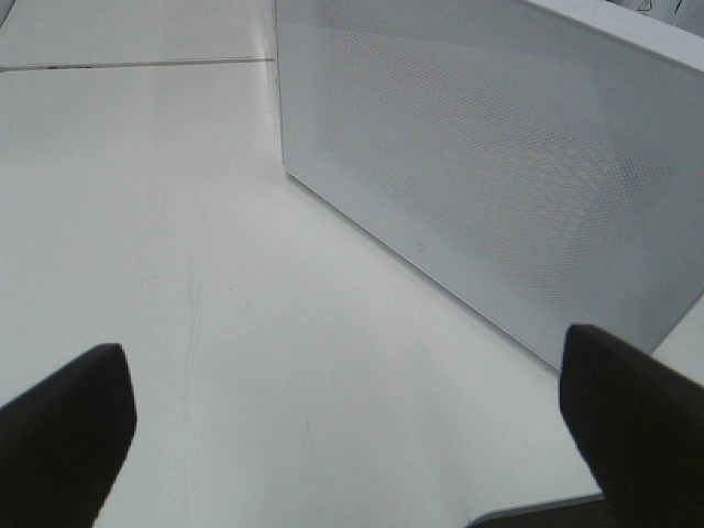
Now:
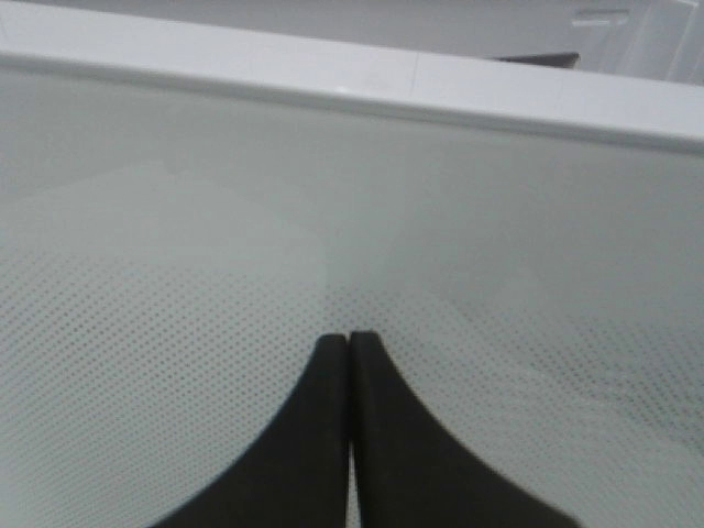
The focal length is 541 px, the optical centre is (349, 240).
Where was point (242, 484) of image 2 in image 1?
on the gripper
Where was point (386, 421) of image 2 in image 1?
on the gripper
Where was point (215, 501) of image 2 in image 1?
on the gripper
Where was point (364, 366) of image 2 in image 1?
on the gripper
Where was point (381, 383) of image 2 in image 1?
on the gripper
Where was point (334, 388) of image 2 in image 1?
on the gripper
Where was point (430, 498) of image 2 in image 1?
on the gripper
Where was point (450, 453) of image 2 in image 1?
on the gripper
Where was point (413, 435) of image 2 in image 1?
on the gripper
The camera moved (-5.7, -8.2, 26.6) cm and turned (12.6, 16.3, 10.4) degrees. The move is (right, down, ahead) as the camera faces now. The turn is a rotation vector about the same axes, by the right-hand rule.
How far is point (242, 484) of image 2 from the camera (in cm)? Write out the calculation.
Same point in image 1: it moves with the camera, so can't triangulate
Estimated depth ≈ 6.8 cm
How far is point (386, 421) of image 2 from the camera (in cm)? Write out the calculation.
Same point in image 1: it moves with the camera, so can't triangulate
Estimated depth ≈ 8.2 cm
